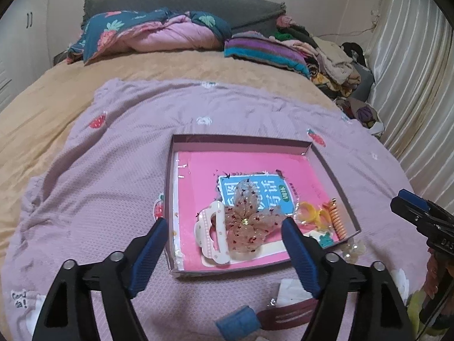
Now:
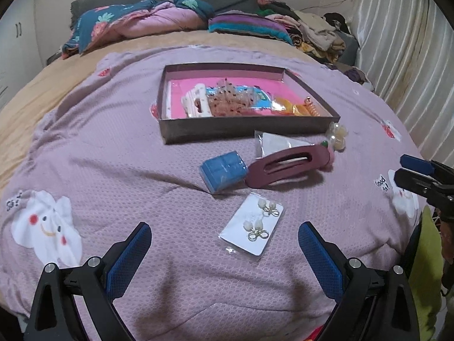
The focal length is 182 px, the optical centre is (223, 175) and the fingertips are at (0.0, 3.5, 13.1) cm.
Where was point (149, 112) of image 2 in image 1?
[152, 218]
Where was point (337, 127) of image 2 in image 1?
[355, 248]
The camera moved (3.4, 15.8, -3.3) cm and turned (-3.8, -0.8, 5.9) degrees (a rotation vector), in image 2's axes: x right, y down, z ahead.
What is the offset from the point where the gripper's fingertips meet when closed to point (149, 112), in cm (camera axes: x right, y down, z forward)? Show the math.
Same point in image 1: (152, 218)
Lens distortion: too large to triangulate
Depth by eye ≈ 26.7 cm
Right of the camera ≈ -12.0 cm
Down from the camera ≈ -10.2 cm
Offset = (right, down, depth) - fingertips = (-12.0, -10.2, 26.7) - (0.0, 3.5, 13.1) = (-12.0, -13.7, 13.6) cm
Between the fingers? no
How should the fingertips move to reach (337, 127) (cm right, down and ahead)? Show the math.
Same point in image 1: (355, 248)
Lens distortion: too large to triangulate
Depth by eye ≈ 24.7 cm
Right of the camera ≈ 18.6 cm
Down from the camera ≈ -7.8 cm
Offset = (right, down, depth) - fingertips = (18.6, -7.8, 24.7) - (0.0, 3.5, 13.1) = (18.6, -11.3, 11.6) cm
Between the fingers? no
